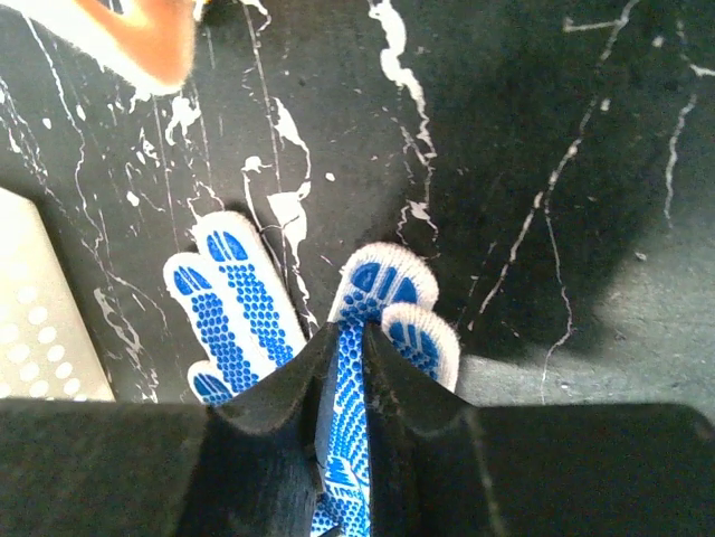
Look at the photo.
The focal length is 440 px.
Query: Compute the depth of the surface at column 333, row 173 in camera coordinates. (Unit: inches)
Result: about 5 inches
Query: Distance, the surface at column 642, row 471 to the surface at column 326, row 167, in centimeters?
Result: about 11 centimeters
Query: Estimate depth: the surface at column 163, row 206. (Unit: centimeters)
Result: about 17 centimeters
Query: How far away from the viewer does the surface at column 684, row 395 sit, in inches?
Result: about 4 inches
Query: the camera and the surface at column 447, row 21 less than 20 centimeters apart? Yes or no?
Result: yes
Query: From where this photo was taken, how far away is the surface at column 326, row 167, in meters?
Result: about 0.13 meters
